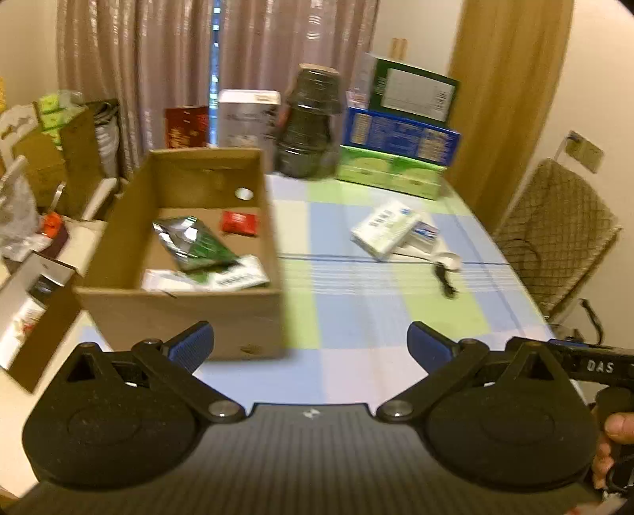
Query: Work out which of the spot at pixel x=194, y=197 and the spot at pixel x=417, y=407 is closer to the camera.
Result: spot at pixel x=417, y=407
Query: Figure out whether the spot at pixel x=274, y=110 or the spot at pixel x=387, y=386 is nearer the camera.
Result: spot at pixel x=387, y=386
Query: Tell me the distance between the camera and the spot at pixel x=531, y=245. [m] Digits only.
Result: 0.859
Query: What's the depth of the spot at pixel x=94, y=222 in this frame, in m? Digits only.
Result: 0.866
Query: Quick one: depth of the spot at pixel x=169, y=207, in m? Digits only.
Result: 0.540
Query: How far do you reckon the spot at pixel x=417, y=407 is from the spot at pixel x=194, y=197, in m? Digits only.
Result: 0.557
Query: Any idea how far the spot at pixel x=387, y=386 is from the spot at pixel x=169, y=207, in m? Digits only.
Result: 0.503
